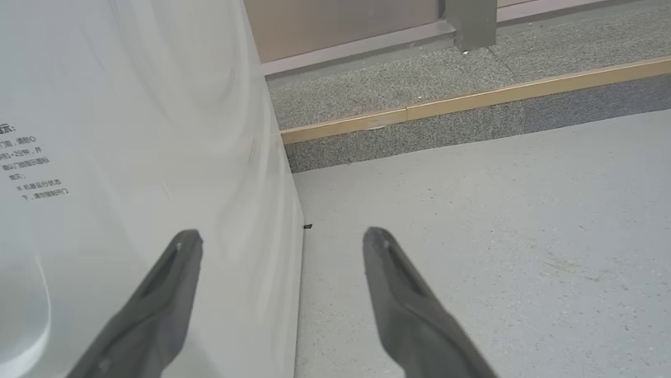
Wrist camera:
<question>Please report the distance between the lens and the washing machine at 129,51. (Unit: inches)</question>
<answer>10 inches.</answer>
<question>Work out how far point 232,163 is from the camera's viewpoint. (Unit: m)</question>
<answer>0.43 meters.</answer>
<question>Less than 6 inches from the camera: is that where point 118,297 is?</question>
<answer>No.</answer>
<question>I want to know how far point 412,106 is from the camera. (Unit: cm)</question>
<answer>92 centimeters.</answer>
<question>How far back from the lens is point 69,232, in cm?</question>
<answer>23 centimeters.</answer>
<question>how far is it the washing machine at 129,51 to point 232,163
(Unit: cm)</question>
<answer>19 centimeters.</answer>
